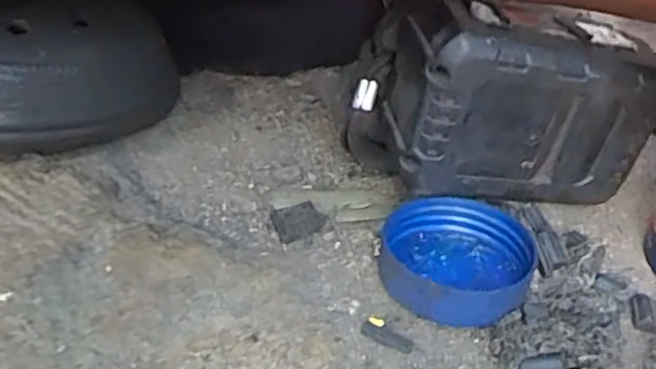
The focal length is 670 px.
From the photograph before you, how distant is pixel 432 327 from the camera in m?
0.247

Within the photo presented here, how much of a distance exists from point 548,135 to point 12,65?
0.206 m

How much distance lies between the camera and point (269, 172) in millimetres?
330

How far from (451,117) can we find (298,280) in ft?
0.280

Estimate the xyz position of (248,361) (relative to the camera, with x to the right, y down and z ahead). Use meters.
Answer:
(-0.024, 0.059, 0.229)

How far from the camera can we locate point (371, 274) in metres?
0.266

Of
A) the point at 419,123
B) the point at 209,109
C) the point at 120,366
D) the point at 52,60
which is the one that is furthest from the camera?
the point at 209,109

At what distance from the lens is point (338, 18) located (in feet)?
1.294

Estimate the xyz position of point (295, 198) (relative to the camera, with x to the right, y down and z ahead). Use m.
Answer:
(-0.012, 0.006, 0.314)

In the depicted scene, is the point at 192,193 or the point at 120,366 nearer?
the point at 120,366

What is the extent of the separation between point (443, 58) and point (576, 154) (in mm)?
79

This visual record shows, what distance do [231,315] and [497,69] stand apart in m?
0.130

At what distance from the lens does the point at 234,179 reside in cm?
32.4

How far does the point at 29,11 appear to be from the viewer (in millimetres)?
301

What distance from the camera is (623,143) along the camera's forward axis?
0.272 metres

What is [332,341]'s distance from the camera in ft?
0.781

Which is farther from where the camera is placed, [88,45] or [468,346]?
[88,45]

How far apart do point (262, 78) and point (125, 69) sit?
0.080 meters

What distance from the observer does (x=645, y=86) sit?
0.836 feet

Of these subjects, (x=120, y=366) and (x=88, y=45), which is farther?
(x=88, y=45)

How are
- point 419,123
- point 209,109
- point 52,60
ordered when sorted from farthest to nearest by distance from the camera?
point 209,109, point 52,60, point 419,123

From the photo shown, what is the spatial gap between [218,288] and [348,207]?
0.075 m

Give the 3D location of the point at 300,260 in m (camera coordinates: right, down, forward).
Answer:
(-0.008, 0.030, 0.272)
